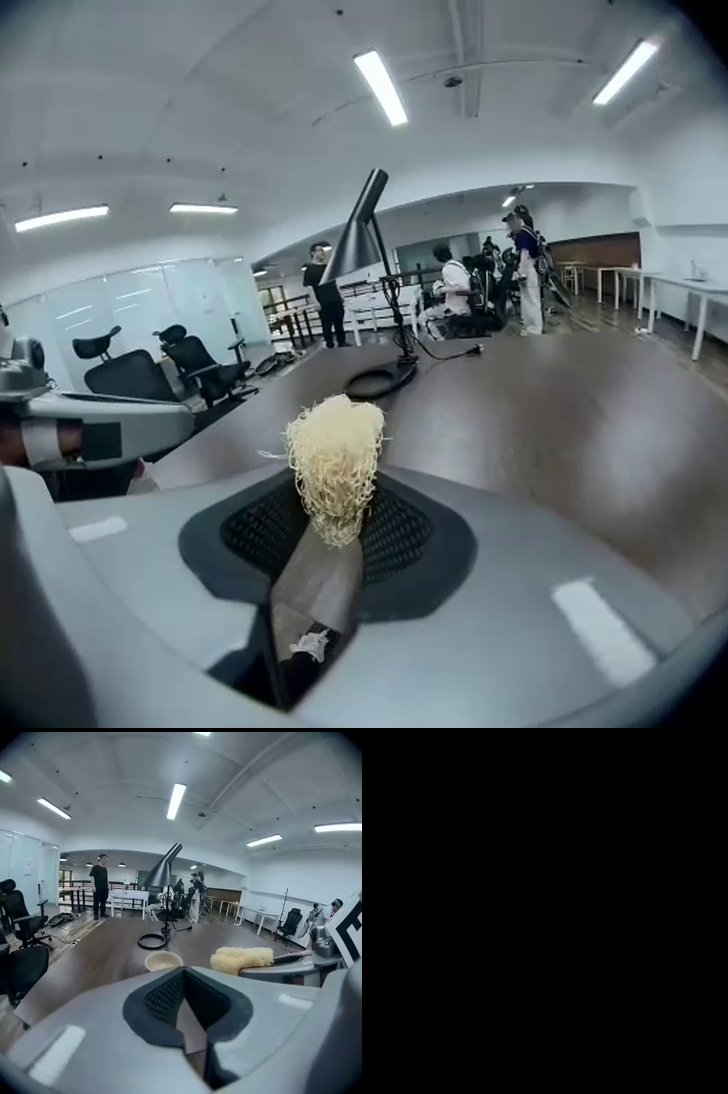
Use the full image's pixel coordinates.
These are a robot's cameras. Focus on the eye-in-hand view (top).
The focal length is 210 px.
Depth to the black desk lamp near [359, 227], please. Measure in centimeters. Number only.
43
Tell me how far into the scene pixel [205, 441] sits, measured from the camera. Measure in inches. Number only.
16
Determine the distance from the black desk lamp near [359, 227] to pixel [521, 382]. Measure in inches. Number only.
19
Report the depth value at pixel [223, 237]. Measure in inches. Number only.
139
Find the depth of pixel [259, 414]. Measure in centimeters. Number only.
49
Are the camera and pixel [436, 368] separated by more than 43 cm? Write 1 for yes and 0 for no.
1
